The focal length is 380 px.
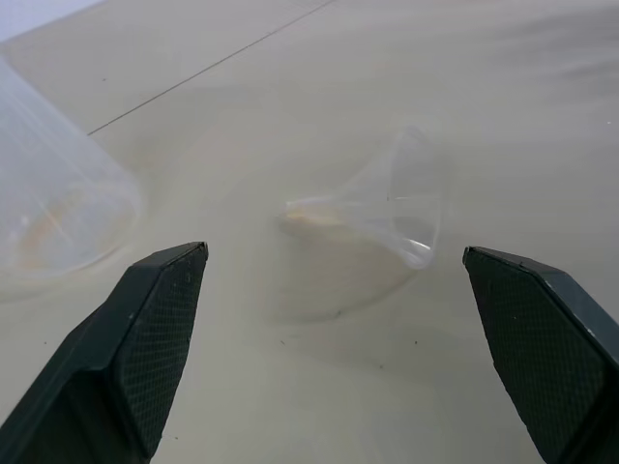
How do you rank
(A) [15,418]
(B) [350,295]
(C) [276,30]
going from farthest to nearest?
1. (C) [276,30]
2. (B) [350,295]
3. (A) [15,418]

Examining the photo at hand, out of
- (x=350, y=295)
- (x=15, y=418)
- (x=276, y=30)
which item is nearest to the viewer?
(x=15, y=418)

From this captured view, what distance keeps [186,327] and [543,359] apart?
72 mm

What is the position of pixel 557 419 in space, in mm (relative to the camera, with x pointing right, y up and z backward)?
(44, -33, -66)

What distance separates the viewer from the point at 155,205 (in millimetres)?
219

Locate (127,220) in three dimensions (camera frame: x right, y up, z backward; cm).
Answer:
(-10.2, 0.7, -21.2)

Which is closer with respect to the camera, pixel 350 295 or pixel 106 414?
pixel 106 414

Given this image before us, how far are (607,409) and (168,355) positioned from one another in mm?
74

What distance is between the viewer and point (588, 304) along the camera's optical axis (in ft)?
0.215

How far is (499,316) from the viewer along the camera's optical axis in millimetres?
84

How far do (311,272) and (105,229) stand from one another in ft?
0.401

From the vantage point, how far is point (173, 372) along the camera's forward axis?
75mm

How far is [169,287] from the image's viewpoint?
0.074 metres

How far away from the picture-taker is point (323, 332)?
14.9 cm

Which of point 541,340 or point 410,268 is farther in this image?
point 410,268

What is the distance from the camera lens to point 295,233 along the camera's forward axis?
7.35 inches

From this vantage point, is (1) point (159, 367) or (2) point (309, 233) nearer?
(1) point (159, 367)

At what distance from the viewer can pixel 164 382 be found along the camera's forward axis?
71 mm

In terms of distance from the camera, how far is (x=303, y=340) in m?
0.147

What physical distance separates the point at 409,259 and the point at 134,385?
12.4 centimetres

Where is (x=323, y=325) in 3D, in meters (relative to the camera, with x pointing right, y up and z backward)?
(0.006, -0.036, -0.152)

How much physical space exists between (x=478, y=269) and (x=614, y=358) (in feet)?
0.132
